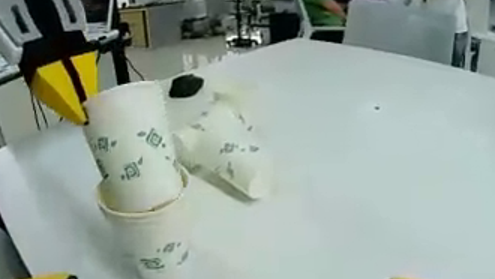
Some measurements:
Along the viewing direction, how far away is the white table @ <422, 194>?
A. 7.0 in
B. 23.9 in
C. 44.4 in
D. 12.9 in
D.
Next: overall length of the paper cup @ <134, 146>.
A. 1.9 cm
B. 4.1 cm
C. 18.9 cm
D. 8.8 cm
D.
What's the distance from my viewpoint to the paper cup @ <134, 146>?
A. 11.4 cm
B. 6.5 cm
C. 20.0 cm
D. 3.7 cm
C.
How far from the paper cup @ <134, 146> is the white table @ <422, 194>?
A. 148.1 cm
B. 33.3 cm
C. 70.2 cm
B.
